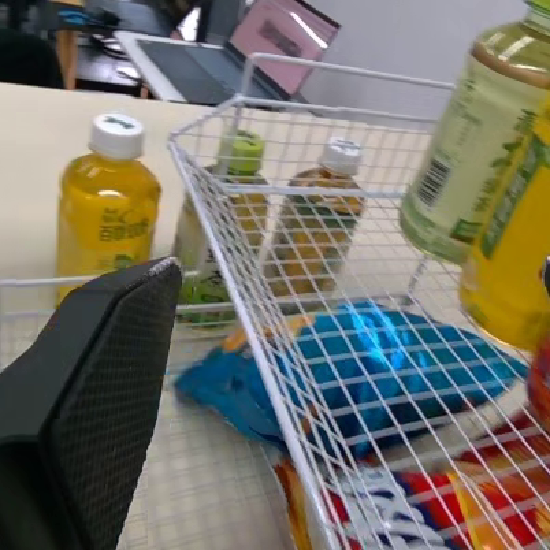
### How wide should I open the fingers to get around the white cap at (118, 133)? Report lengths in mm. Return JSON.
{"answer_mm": 28}

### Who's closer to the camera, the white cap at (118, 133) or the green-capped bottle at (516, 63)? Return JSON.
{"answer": "green-capped bottle"}

